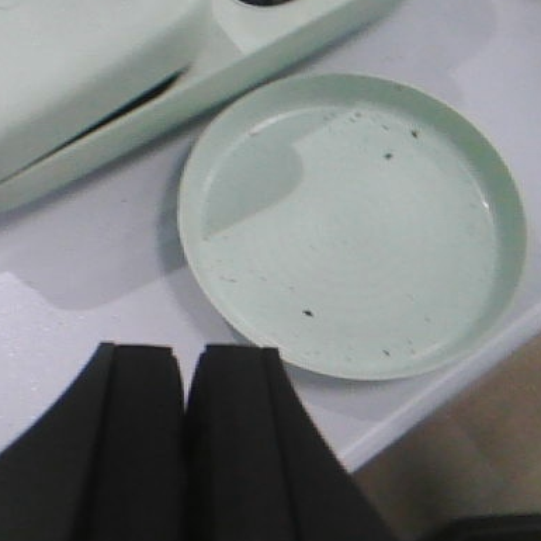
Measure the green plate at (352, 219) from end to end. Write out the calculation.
Physical span ≈ 18.4 cm
Endpoints: (186, 170), (518, 281)
Span in the image = √((518 - 186)² + (281 - 170)²) = 350 px
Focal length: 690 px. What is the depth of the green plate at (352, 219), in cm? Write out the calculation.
Depth = focal length × physical span / span in the image = 690 × 18.4 / 350 = 36.3 cm
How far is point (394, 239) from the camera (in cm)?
38.1
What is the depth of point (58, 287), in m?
0.382
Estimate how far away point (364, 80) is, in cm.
41.0
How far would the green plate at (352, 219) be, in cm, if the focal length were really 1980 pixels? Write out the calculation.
Depth = focal length × physical span / span in the image = 1980 × 18.4 / 350 = 104.1 cm
